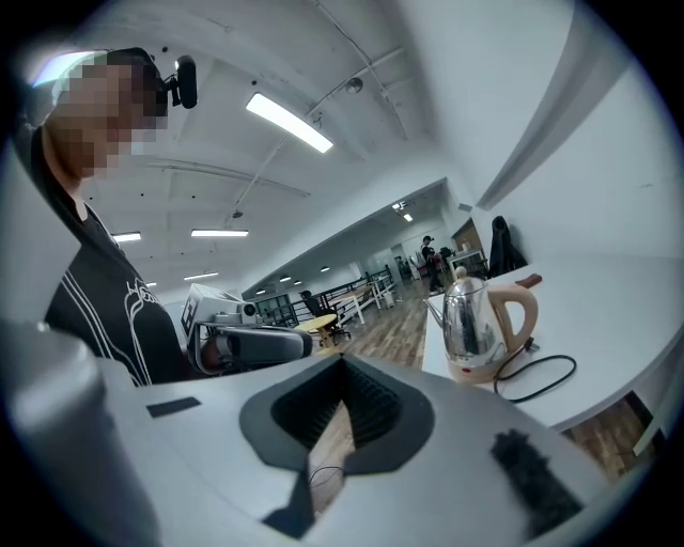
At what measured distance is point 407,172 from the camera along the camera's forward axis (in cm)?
228.6

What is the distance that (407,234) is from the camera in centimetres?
468.7

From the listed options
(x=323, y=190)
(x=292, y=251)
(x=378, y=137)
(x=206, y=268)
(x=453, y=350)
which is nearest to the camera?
(x=453, y=350)

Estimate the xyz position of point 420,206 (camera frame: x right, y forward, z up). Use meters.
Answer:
(2.326, 4.466, 2.050)

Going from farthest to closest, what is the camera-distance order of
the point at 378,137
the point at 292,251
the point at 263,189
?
the point at 292,251
the point at 263,189
the point at 378,137

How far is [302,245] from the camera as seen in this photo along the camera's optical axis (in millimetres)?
3738

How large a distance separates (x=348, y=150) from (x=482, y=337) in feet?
10.214

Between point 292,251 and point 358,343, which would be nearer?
point 358,343

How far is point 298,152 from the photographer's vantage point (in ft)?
7.110

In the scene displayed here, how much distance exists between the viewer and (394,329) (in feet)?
8.996

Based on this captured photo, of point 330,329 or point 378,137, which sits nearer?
point 378,137

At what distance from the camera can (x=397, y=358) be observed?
187.3 centimetres

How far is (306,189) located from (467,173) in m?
2.969

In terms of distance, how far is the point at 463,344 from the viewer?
0.252 m

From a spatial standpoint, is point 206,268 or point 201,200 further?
point 206,268

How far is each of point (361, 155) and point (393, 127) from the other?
717 millimetres

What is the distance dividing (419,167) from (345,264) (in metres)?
3.376

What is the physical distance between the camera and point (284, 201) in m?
3.416

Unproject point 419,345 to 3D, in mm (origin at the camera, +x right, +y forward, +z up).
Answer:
(1016, 1968, -978)

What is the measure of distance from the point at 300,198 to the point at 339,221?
4.075 feet

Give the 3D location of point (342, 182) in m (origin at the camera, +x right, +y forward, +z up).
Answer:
(-0.039, 2.943, 1.814)

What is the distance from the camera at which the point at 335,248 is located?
16.960 feet

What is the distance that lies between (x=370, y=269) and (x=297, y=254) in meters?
2.274
